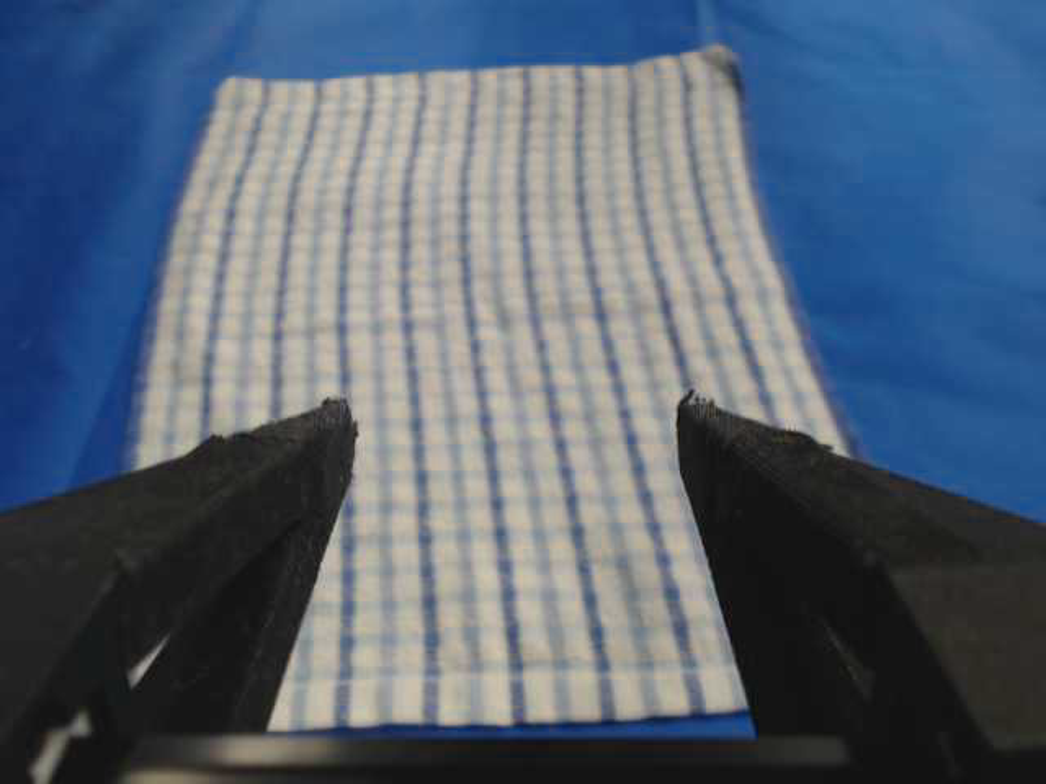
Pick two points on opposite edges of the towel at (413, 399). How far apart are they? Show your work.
Actual size ≈ 25.6 cm
Opposite edges: (135, 418), (815, 374)
Size in the image = √((815 − 135)² + (418 − 374)²) = 681 px
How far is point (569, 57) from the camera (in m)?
0.54
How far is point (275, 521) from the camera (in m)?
0.13
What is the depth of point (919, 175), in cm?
46.4
